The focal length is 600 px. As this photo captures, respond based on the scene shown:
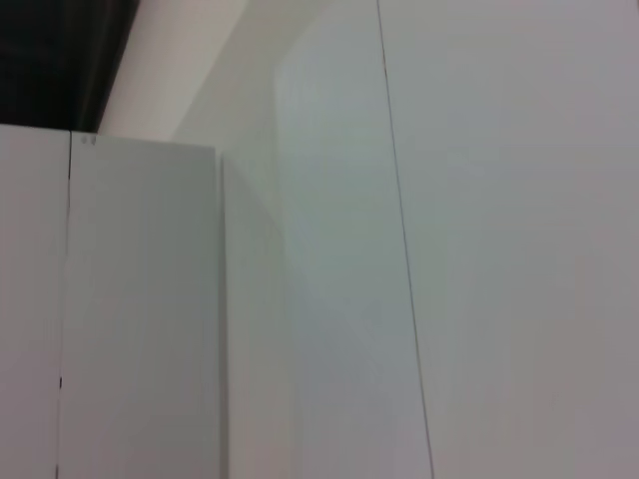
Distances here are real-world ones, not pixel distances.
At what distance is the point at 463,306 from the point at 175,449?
88.3 centimetres

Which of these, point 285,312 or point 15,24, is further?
point 15,24

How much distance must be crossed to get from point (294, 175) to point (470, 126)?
0.459 m

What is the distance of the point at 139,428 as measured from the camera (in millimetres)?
1309

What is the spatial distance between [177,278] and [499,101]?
0.944 metres

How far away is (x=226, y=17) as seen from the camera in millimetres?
1456

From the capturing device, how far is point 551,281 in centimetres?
58.6

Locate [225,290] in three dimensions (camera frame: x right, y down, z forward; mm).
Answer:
(-236, 115, 1411)

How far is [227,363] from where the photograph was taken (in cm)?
137.0

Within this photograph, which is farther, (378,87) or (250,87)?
(250,87)

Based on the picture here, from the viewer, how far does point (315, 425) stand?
0.978m

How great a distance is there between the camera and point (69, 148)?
4.541ft

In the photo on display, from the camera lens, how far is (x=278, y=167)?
1156 millimetres

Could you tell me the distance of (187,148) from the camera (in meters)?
1.467

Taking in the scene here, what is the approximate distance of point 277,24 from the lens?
1.189m

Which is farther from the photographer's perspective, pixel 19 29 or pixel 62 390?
pixel 19 29

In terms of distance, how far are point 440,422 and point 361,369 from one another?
176 mm

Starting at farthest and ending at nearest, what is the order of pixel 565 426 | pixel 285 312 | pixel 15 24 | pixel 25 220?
pixel 15 24, pixel 25 220, pixel 285 312, pixel 565 426

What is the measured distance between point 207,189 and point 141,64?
104.2cm

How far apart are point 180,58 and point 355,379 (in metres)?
1.279

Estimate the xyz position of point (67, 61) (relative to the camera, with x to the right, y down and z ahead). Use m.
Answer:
(-1.192, -0.832, 2.811)

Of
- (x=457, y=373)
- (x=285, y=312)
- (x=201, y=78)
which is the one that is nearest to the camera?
(x=457, y=373)

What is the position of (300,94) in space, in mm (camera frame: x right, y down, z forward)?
(-47, -265, 1084)
